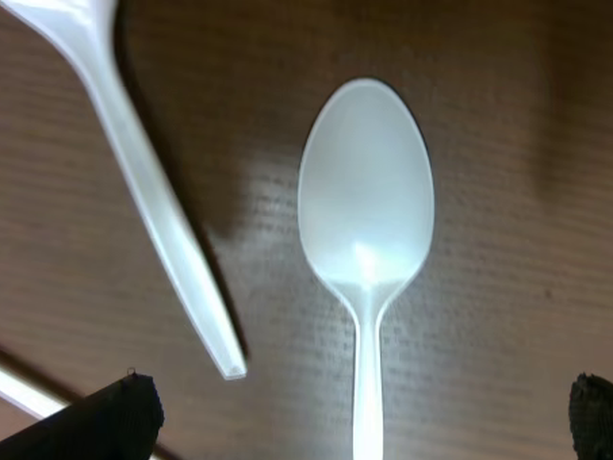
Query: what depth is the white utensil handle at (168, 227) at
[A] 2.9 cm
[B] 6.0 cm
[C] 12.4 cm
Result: C
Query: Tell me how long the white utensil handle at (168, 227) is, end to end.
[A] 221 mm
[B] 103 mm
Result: B
